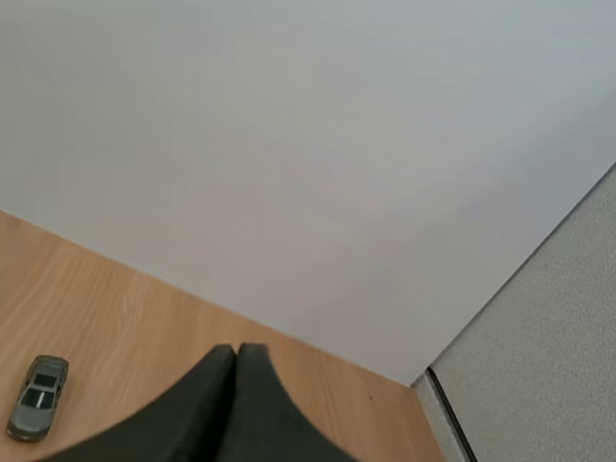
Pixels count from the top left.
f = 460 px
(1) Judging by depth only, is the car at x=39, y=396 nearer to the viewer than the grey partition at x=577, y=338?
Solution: yes
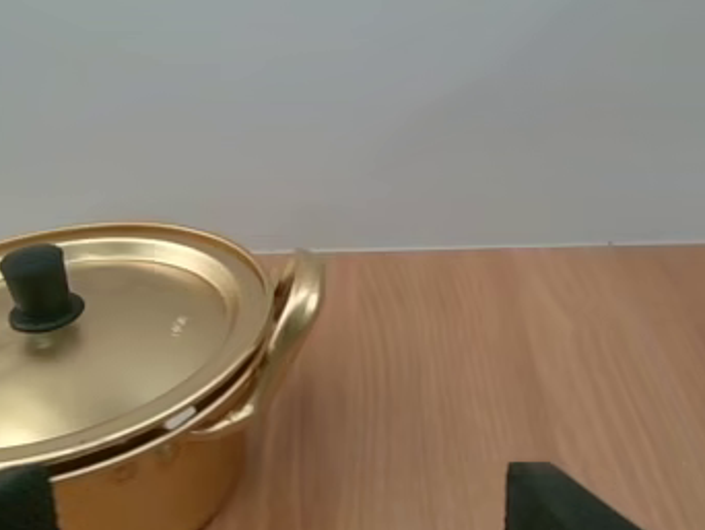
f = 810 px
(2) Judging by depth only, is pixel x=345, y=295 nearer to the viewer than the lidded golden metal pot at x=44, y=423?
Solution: no
